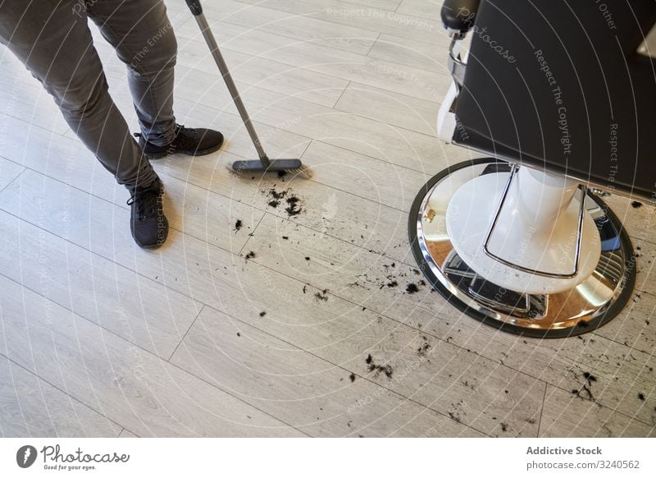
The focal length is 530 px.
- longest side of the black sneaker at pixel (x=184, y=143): 1 foot
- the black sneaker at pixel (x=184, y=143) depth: 6 feet
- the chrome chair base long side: 2 feet
